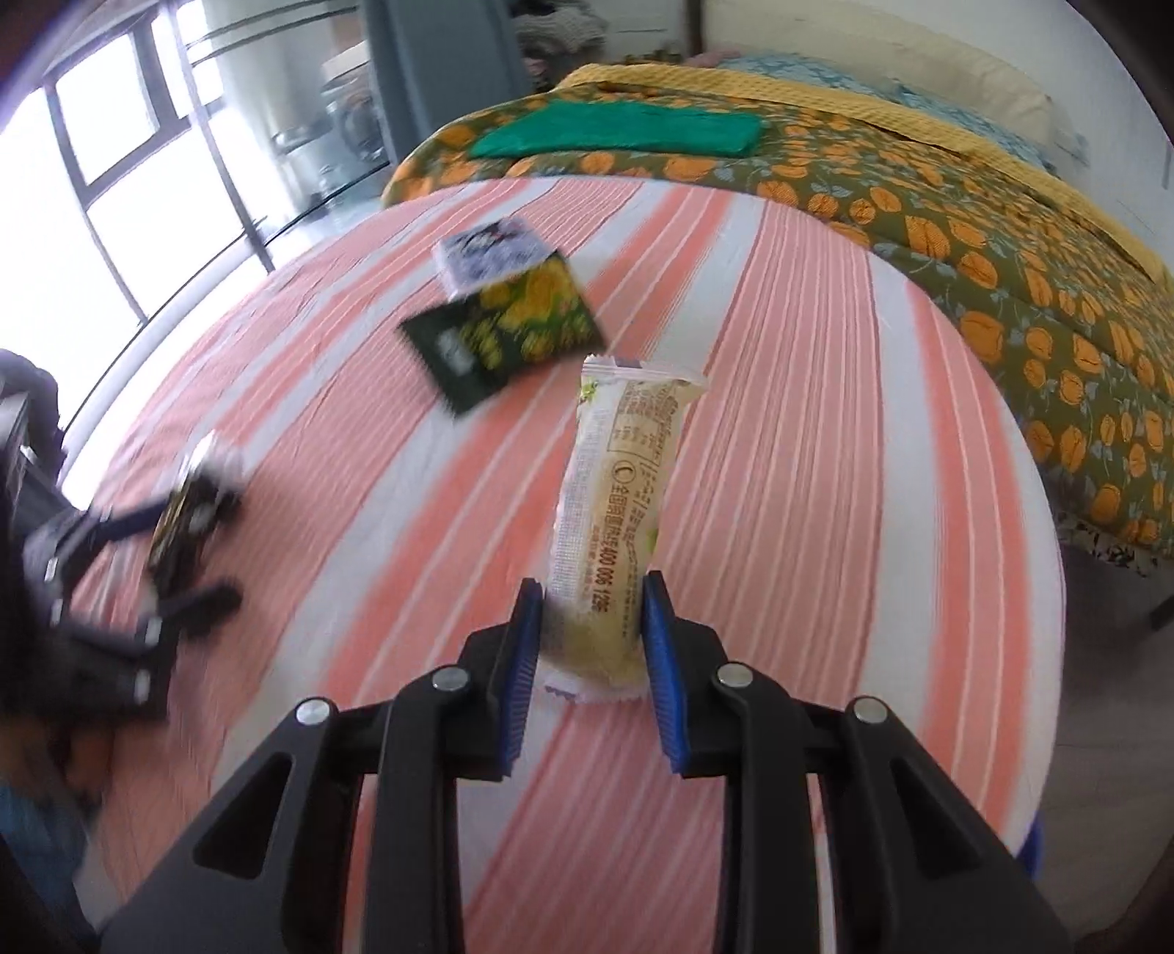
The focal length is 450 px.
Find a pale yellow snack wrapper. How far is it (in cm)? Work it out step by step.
Location: (633, 405)
Opposite edges: (556, 519), (656, 539)
Size in the image = sqrt((656 - 556)**2 + (539 - 519)**2) = 102 px
Physical size ~ 2.8 cm
Distance from the camera = focal length * physical size / size in the image = 450 * 2.8 / 102 = 12.4 cm
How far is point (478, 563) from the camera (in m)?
0.150
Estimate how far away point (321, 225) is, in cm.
180.2
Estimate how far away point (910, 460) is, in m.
0.154
